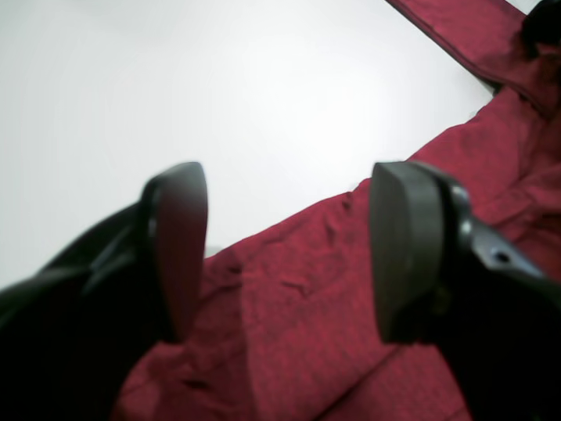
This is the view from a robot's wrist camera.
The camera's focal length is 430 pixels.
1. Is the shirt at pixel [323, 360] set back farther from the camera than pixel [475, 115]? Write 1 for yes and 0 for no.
0
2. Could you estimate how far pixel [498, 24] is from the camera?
About 397mm.
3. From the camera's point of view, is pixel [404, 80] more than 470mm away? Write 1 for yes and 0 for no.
0
